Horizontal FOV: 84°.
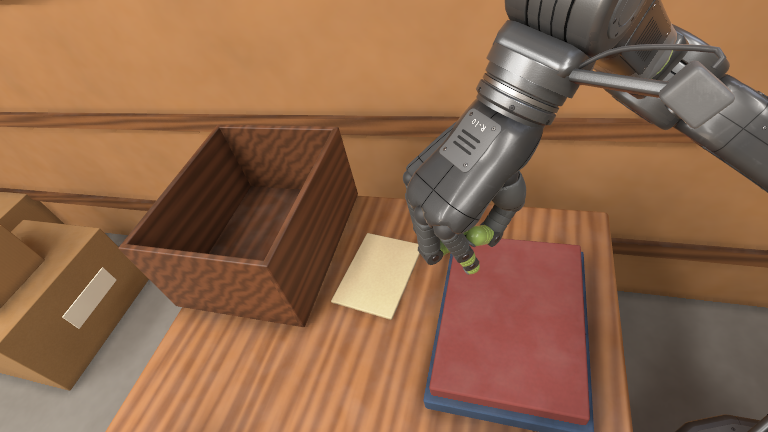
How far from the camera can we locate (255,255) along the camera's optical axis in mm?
938

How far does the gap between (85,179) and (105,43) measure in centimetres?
90.3

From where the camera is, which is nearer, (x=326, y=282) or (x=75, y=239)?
(x=326, y=282)

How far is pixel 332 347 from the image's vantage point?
0.776m

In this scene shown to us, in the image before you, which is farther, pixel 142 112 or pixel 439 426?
pixel 142 112

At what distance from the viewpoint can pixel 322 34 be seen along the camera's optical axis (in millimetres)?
1143

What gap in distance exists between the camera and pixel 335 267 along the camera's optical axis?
898 millimetres

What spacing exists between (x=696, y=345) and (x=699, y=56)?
139.2 centimetres

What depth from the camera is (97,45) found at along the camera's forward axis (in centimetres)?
136.7

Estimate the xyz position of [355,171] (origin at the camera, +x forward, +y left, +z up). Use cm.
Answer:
(150.6, 10.0, 15.7)

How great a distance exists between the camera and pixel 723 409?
132.0 centimetres

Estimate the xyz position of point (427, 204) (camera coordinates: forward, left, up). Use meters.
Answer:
(0.312, -0.032, 0.008)

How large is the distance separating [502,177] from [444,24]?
868mm

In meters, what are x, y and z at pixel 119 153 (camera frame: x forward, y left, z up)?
(1.775, 1.097, 0.259)

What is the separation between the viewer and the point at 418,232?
1.099ft

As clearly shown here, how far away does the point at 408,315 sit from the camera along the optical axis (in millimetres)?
795

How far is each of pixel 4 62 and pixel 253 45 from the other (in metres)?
1.037

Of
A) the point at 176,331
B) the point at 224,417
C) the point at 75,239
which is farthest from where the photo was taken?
the point at 75,239

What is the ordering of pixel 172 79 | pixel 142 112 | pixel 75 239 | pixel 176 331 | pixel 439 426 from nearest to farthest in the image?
1. pixel 439 426
2. pixel 176 331
3. pixel 172 79
4. pixel 142 112
5. pixel 75 239

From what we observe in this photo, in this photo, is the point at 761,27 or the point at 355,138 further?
the point at 355,138

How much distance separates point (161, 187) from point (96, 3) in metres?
0.821

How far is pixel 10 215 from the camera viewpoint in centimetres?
214.5

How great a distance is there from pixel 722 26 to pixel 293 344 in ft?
3.582
